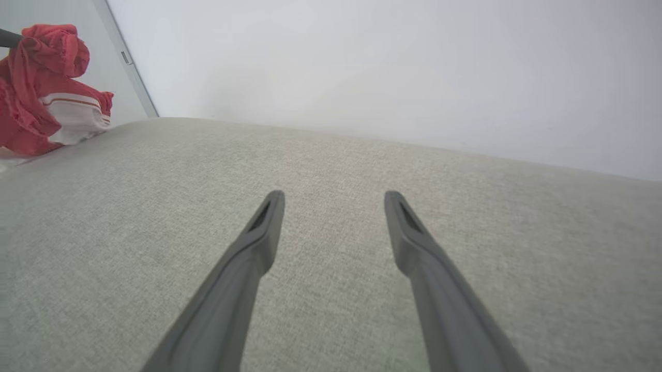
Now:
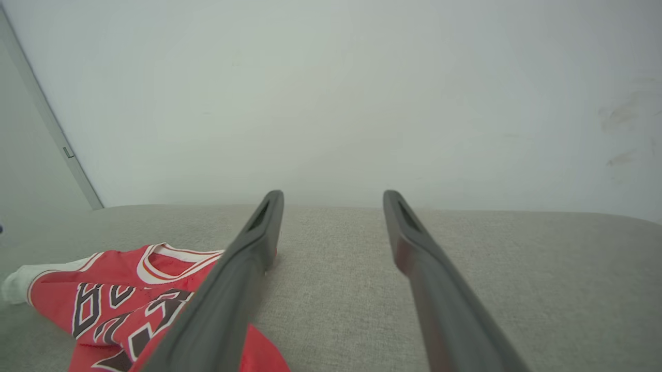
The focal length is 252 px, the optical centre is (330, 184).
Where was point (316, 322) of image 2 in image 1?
[410, 317]
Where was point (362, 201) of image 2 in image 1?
[448, 147]
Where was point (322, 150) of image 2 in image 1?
[409, 69]
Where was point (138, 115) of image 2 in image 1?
[192, 14]
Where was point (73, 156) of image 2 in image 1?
[132, 63]
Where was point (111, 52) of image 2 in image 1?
out of view
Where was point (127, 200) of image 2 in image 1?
[182, 116]
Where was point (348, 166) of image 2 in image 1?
[441, 96]
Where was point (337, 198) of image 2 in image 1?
[415, 138]
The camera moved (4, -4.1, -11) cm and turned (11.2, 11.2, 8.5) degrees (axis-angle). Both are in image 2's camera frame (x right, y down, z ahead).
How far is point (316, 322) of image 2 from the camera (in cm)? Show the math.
In image 1: (410, 317)
Lens distortion: small
Without the rotation = (410, 317) rotated by (-11.2, -11.2, -8.5) degrees = (389, 367)
Shift in x = 389 − 316 = 73 px
Pixels from centre = 389 − 330 = 59 px
Depth = (focal length × move right − pixels from centre × move ahead) ÷ shift = (252 × 4 − 59 × (-11)) ÷ 73 = (1008 − (-649)) ÷ 73 = 1657 ÷ 73 = 22.7 cm
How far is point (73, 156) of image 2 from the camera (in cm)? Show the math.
In image 1: (132, 63)
Lens distortion: too large to triangulate
Depth ≈ 75.9 cm
